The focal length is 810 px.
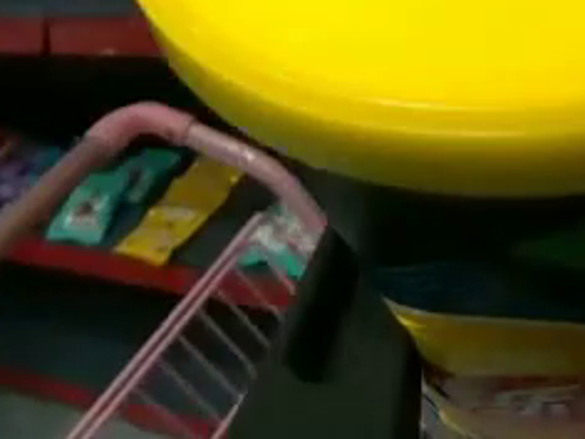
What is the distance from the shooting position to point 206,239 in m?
1.236

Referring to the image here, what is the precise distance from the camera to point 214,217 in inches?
49.70

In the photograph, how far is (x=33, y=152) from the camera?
5.149 ft

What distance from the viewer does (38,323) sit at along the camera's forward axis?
1960mm

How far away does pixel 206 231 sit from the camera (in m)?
1.247

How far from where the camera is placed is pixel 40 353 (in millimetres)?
1893

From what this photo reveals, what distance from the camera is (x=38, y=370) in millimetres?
1866
